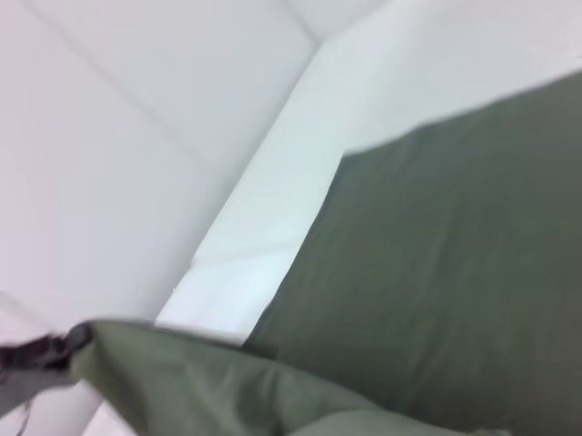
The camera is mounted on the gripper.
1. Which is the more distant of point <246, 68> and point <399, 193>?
Point <246, 68>.
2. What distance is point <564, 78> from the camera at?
53.2 cm.
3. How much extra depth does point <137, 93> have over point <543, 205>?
56.3 cm.
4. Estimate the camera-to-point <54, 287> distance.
88.4 cm.
